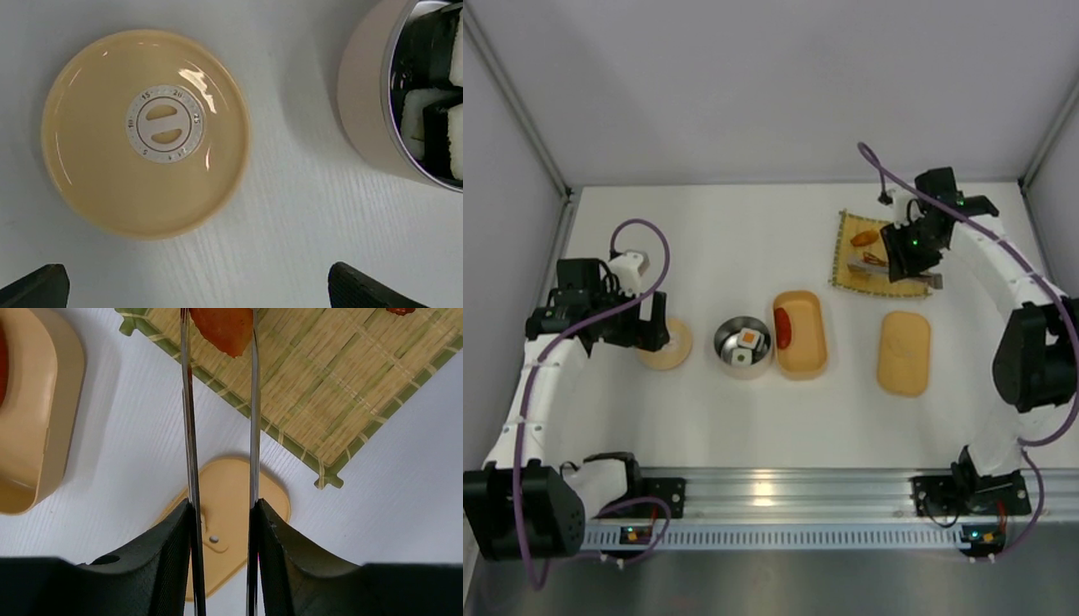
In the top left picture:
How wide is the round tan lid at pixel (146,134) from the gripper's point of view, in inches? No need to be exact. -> 5 in or so.
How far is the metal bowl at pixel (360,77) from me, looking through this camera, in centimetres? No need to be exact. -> It's 24 cm away.
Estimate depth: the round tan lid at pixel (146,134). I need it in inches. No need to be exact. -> Estimated at 10 in.
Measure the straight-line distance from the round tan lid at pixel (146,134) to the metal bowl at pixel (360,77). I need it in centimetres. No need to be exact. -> That's roughly 12 cm.
